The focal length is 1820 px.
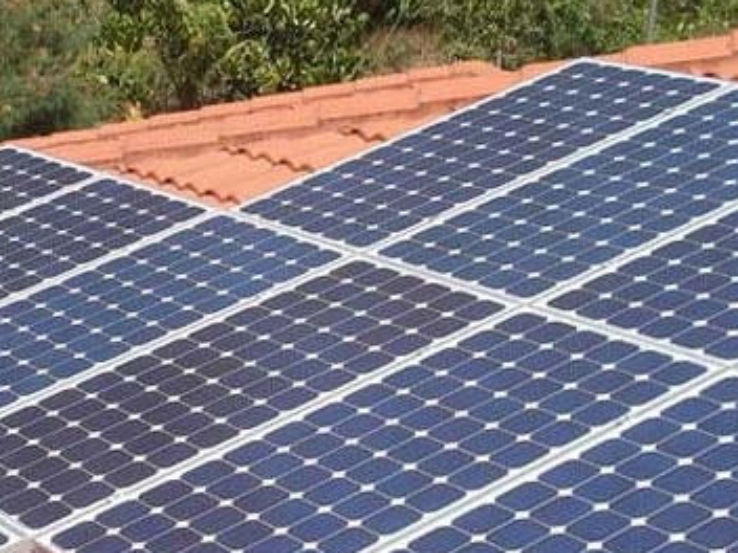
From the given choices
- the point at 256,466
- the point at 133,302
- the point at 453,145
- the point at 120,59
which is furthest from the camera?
the point at 120,59

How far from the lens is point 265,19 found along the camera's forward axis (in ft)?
89.9

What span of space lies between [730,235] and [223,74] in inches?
725

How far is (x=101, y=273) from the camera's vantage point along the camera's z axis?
9.69m

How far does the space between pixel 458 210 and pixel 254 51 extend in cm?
1729

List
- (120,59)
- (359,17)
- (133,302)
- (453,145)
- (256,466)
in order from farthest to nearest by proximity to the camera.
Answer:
(359,17) > (120,59) > (453,145) > (133,302) > (256,466)

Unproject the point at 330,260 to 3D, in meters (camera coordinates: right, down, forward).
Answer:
(-0.20, -0.08, 9.25)

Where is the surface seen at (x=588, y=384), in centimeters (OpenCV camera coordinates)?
(89, 44, 749)

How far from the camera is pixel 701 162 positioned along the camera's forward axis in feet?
32.1

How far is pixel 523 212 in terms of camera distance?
31.2 ft

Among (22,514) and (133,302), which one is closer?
(22,514)

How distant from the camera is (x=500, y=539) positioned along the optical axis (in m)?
6.56

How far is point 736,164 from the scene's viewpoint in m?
9.67

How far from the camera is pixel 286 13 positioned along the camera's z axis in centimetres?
2747

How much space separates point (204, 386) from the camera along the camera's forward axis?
26.6 ft

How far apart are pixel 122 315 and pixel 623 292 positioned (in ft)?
8.22

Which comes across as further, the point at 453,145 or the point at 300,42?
the point at 300,42

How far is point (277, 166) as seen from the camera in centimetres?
1236

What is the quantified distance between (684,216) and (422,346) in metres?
1.73

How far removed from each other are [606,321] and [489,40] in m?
23.1

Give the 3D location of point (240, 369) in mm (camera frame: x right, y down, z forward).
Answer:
(-583, 422, 8212)

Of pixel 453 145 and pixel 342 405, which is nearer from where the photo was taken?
pixel 342 405

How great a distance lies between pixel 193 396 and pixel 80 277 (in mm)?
1902
